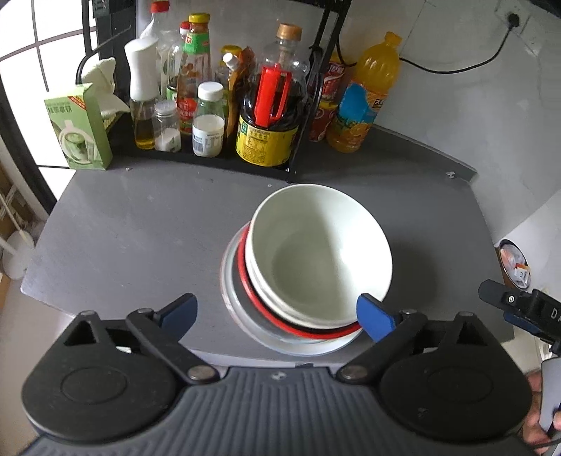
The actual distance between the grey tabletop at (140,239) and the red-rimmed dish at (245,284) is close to 20 centimetres.
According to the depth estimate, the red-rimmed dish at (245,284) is 24 centimetres from the camera.
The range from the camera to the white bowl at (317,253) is 31 centimetres.
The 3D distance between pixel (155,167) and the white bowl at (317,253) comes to 31 centimetres.
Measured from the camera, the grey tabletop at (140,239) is 34 centimetres away.
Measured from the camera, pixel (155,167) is 41 centimetres away.
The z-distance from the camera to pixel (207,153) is 42 centimetres.
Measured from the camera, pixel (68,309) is 26 centimetres away.
